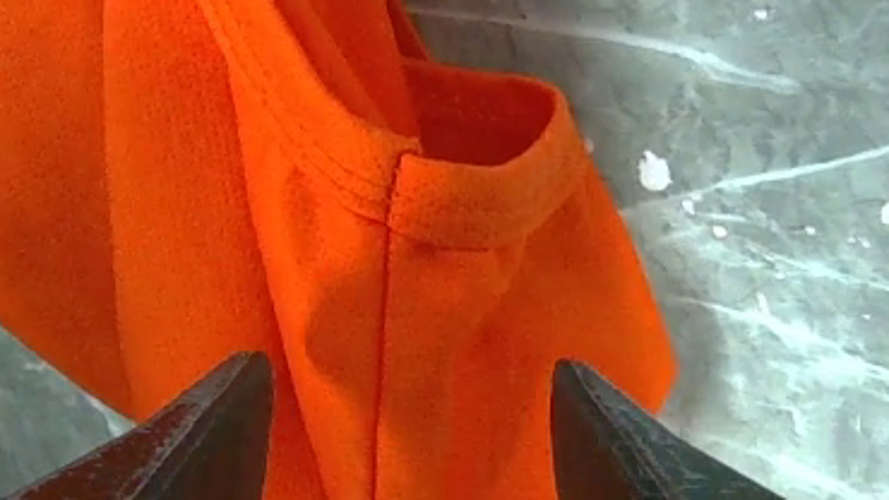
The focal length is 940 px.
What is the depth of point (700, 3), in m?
0.190
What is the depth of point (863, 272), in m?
0.189
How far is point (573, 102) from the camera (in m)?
0.205
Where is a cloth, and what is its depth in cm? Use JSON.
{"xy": [128, 87], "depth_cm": 17.3}
